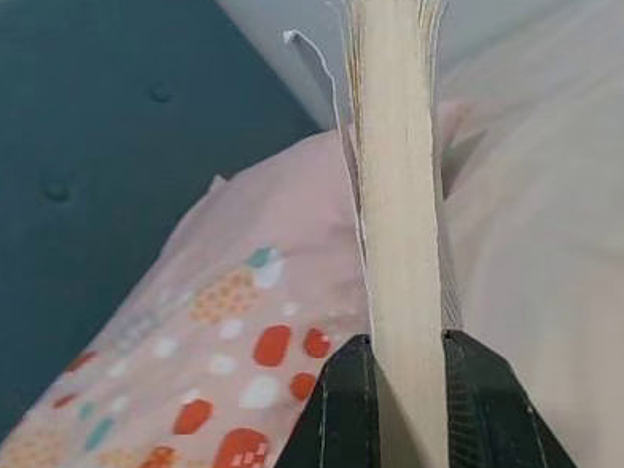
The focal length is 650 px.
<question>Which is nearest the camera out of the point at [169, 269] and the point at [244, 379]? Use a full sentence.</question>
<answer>Looking at the point at [169, 269] and the point at [244, 379], the camera sits closer to the point at [244, 379].</answer>
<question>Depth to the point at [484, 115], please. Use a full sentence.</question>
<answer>The camera sees the point at [484, 115] at a depth of 29.2 inches.</answer>
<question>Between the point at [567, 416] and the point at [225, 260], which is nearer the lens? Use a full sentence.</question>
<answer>For the point at [225, 260] versus the point at [567, 416], closer to the camera is the point at [567, 416].</answer>
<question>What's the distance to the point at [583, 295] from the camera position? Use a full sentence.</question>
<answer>The range from the camera to the point at [583, 295] is 16.7 inches.</answer>
